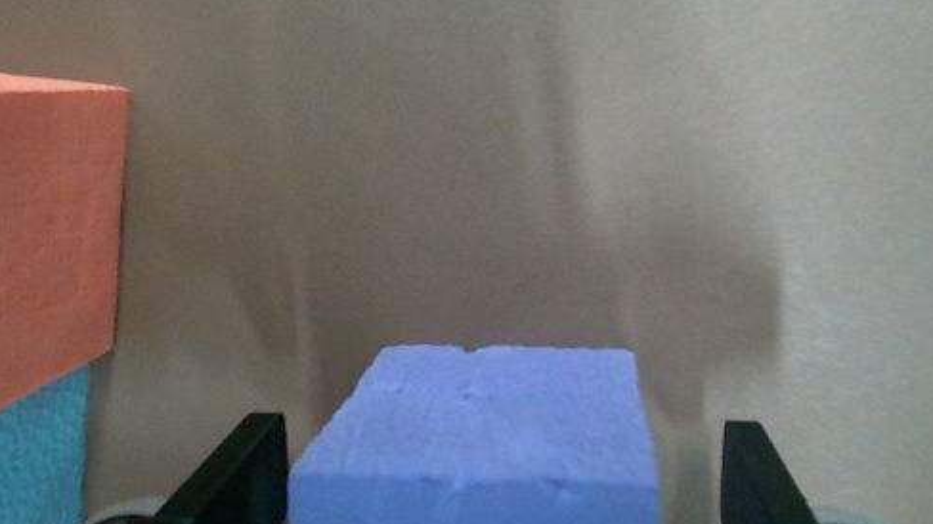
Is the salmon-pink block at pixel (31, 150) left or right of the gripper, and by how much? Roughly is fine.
Left by 3 inches.
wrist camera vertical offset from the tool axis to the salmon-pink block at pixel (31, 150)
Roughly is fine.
Up by 3 inches.
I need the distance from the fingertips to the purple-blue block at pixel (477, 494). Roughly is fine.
2 inches.
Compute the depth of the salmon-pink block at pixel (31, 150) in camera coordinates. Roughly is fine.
5 inches.
